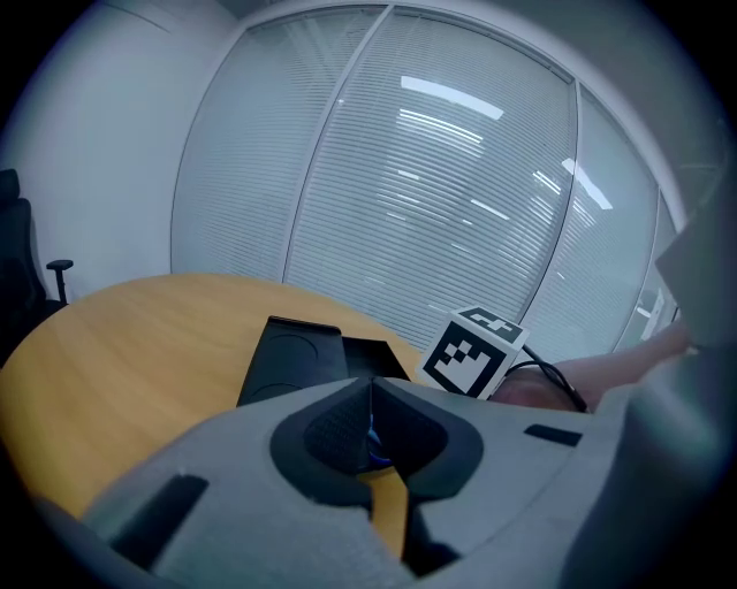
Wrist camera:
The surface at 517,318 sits 0.638 m from the camera.
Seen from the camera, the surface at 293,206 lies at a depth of 0.629 m.
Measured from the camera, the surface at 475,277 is 0.630 m away.
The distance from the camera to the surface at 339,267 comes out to 0.700 m.
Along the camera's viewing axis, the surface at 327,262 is 0.701 m out.
